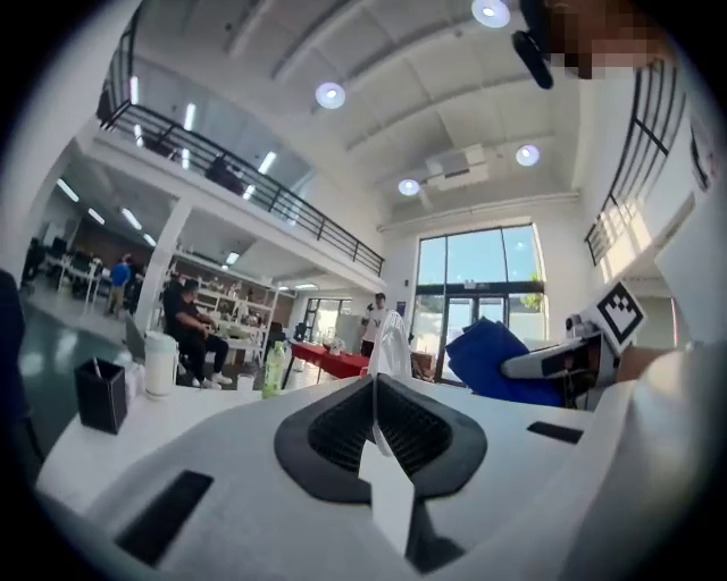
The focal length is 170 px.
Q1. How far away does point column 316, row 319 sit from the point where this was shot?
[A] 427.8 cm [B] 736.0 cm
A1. [B]

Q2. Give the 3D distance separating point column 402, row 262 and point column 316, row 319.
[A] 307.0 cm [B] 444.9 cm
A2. [B]

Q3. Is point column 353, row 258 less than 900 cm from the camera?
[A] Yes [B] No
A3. [A]

